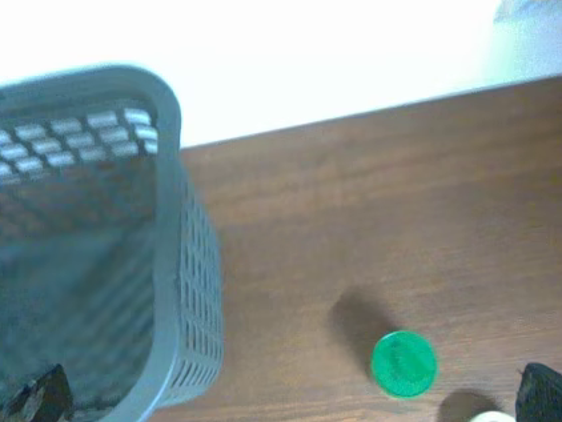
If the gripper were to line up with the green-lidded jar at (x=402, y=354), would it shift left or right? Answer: right
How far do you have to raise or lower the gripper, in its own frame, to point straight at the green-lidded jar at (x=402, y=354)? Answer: 22.7 cm down
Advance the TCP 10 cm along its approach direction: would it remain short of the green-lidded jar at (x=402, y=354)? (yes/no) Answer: yes
